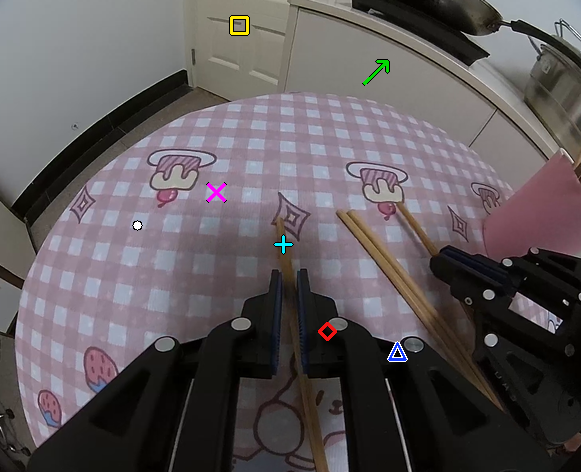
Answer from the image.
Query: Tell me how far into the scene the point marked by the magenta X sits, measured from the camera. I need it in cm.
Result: 15.1 cm.
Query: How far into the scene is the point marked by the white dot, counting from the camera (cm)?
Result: 13.2 cm.
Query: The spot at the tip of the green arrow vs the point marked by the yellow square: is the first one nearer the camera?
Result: Yes.
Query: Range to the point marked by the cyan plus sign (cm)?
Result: 14.1 cm.
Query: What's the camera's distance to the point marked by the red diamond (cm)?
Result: 7.7 cm.
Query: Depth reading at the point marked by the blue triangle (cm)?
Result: 6.8 cm.
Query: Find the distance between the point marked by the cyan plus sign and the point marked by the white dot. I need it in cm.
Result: 9.2 cm.
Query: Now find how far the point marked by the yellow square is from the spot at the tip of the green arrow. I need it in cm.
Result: 94.5 cm.
